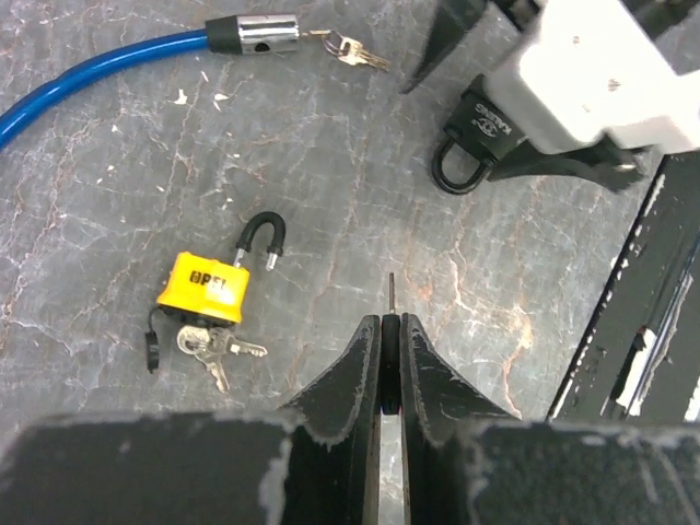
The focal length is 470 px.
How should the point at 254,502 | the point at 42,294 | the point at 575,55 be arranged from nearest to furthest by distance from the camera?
the point at 254,502
the point at 575,55
the point at 42,294

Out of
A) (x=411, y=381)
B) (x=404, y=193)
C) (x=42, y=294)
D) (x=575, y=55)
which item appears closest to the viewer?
(x=411, y=381)

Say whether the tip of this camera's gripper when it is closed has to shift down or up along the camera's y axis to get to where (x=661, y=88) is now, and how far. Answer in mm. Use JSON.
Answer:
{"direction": "up", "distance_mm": 78}

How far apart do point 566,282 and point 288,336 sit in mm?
224

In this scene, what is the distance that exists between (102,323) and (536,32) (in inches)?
11.42

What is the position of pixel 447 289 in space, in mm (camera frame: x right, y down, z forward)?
(74, 20, 352)

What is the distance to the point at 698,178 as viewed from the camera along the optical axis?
1.327ft

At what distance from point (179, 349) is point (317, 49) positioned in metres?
0.232

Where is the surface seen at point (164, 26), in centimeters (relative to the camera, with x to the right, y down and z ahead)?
(-12.5, -16.0, 33.4)

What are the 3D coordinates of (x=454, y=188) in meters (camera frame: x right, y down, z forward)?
(0.079, -0.055, 0.348)

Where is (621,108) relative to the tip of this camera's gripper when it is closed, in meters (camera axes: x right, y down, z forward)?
(0.079, -0.071, 0.002)

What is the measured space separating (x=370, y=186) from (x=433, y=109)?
8.2 cm

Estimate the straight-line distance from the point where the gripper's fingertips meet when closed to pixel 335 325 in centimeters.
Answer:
18.9

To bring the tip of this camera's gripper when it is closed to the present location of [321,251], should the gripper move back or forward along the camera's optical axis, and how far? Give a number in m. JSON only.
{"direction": "forward", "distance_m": 0.189}

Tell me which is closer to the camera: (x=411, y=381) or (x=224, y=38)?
(x=411, y=381)

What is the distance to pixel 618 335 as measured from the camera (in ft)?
1.229

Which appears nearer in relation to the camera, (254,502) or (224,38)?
(254,502)

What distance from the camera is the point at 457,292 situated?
1.157 ft

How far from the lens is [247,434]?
1.32 inches

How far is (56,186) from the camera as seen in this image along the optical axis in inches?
12.30

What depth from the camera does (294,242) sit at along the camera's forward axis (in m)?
0.335

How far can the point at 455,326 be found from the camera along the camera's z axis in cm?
35.0

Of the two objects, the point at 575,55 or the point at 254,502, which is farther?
the point at 575,55

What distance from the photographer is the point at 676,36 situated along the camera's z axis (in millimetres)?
418

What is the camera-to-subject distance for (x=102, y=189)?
0.317 m

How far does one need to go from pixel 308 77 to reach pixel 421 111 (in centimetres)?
8.8
